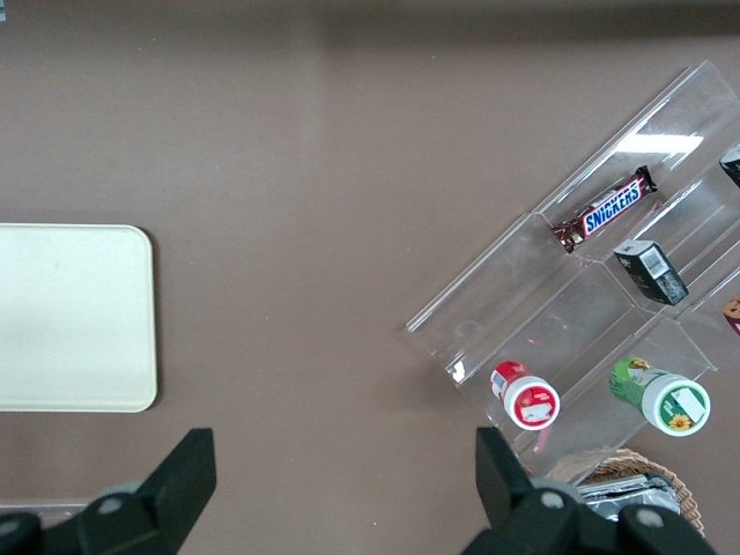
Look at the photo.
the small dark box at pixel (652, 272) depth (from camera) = 47.0 cm
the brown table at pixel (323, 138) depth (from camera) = 59.7 cm
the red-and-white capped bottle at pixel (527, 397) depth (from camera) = 43.5 cm
